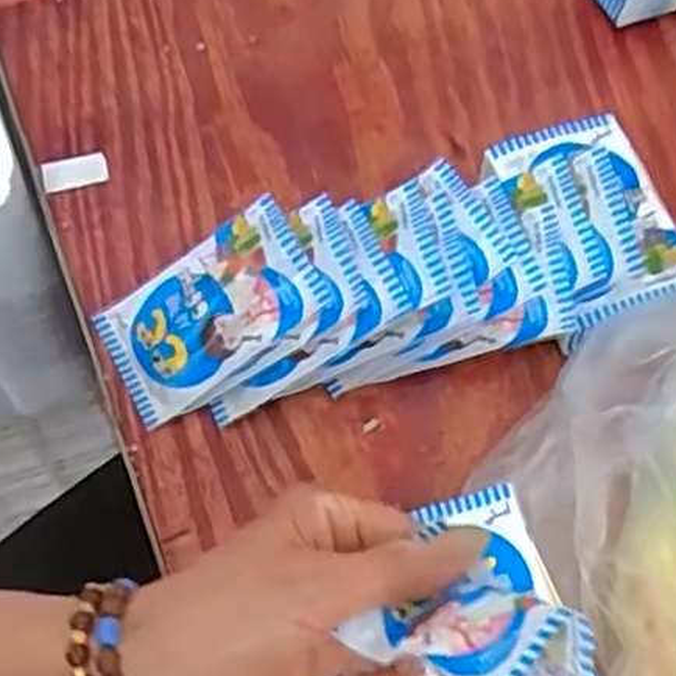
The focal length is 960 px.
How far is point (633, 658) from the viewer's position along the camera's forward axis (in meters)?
0.374

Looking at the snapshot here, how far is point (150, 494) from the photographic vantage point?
1.409 feet

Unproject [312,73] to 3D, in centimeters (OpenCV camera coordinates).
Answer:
(-1.4, -13.7, 53.9)

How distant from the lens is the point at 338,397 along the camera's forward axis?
1.479 feet

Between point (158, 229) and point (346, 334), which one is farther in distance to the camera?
point (158, 229)

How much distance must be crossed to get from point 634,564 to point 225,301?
0.213 metres

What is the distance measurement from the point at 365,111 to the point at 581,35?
13.3cm

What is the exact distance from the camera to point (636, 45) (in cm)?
56.2

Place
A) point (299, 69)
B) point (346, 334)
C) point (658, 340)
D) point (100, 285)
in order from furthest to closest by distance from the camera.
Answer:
point (299, 69), point (100, 285), point (346, 334), point (658, 340)

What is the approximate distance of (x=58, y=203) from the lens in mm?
500

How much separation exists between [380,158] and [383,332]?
0.390 ft

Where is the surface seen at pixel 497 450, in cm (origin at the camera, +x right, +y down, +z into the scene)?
(7.3, 5.2, 43.3)

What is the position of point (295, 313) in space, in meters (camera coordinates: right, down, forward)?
(-0.019, -0.009, 0.434)

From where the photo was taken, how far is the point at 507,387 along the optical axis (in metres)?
0.455

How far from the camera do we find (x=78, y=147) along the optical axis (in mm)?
512

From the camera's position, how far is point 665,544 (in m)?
0.374

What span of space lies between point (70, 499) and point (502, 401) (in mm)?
303

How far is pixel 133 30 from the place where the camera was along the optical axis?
21.54 inches

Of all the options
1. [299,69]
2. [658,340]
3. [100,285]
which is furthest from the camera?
[299,69]

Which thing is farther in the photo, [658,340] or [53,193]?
[53,193]

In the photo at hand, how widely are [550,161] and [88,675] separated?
31.4 centimetres

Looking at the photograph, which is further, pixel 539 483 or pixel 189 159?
pixel 189 159

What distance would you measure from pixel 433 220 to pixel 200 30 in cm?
19.2
